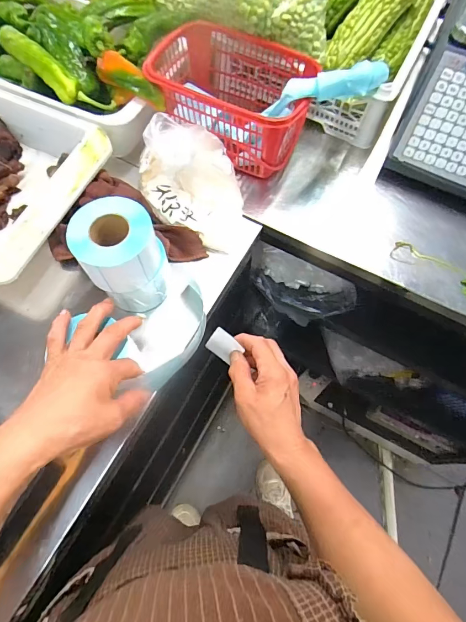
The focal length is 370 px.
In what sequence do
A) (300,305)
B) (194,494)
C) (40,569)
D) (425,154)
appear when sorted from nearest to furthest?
1. (40,569)
2. (425,154)
3. (300,305)
4. (194,494)

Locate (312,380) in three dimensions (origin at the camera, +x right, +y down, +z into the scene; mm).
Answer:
(259, 225, 1203)

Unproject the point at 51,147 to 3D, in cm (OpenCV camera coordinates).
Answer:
(-27.6, -24.8, 56.1)

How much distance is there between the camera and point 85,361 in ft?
1.08

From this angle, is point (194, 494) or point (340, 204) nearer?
point (340, 204)

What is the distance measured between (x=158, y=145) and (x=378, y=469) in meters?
1.29

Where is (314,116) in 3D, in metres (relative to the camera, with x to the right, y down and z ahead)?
(0.135, -0.320, 0.610)

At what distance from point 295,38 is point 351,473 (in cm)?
130.6

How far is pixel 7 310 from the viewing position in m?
0.47

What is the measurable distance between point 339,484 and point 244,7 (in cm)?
58.4

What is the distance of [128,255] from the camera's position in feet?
1.18

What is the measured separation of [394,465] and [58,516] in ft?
4.21

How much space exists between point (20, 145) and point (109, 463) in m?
0.50

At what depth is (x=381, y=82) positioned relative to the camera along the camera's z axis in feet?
1.72

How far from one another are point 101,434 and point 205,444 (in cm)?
103.9

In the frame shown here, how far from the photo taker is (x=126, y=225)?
37.6 cm

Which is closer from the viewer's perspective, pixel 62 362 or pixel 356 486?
pixel 62 362

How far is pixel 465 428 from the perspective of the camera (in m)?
0.94

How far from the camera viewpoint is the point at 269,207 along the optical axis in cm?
54.5

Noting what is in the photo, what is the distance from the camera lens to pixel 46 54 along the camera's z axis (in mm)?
481

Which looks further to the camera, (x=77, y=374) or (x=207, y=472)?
(x=207, y=472)

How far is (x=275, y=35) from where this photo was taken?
511mm

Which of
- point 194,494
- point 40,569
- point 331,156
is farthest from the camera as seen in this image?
point 194,494
